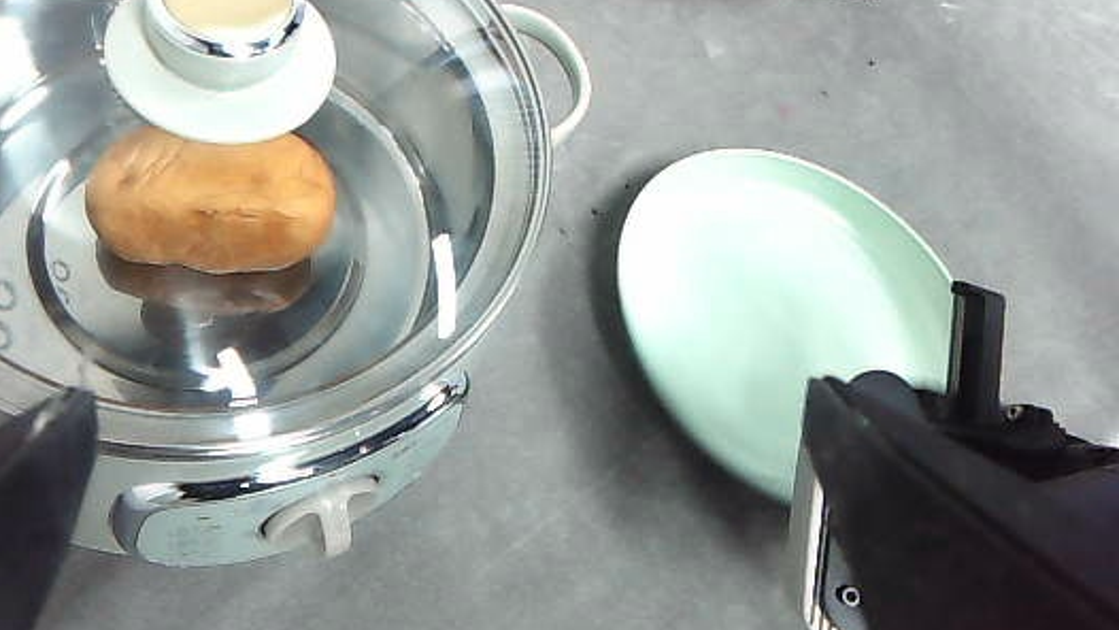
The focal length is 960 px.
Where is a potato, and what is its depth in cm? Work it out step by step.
Pixel: (171, 199)
Edge pixels: (85, 195), (334, 207)
Span in pixels = √((334 − 85)² + (207 − 195)²) = 249 px
True span ≈ 9.3 cm
Distance = focal length × true span ÷ span in pixels = 960 × 9.3 ÷ 249 = 35.9 cm
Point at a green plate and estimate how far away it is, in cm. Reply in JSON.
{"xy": [771, 277], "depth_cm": 52.7}
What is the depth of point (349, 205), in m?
0.443
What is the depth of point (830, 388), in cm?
11.7
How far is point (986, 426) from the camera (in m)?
0.340
